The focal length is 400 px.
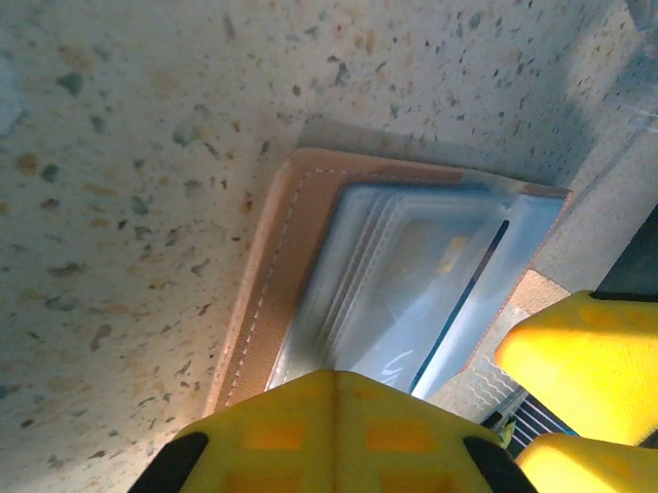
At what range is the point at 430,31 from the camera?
0.243ft

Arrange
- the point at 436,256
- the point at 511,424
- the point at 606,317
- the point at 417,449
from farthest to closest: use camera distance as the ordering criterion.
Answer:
the point at 511,424 > the point at 606,317 > the point at 436,256 > the point at 417,449

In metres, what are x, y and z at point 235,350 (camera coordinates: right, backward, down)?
(-0.018, -0.078, 0.020)

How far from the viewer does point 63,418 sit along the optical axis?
0.212 feet

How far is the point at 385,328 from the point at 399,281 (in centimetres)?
1.4

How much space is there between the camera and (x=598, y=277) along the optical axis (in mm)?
501

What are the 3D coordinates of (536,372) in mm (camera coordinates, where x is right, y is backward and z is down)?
(65, -125, 40)

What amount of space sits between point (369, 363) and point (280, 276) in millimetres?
46

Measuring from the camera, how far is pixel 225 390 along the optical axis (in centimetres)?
8.3

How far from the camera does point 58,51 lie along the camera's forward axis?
40 mm

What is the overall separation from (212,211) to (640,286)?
692 mm

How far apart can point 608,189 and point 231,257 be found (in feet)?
0.89

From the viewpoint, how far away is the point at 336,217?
2.85 inches

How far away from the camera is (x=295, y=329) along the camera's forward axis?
3.23 inches

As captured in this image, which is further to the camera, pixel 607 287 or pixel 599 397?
pixel 607 287

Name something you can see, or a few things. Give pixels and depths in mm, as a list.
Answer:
- card holder (278,277): 74 mm

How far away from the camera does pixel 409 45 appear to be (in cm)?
7.3

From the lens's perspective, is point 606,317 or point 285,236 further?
point 606,317
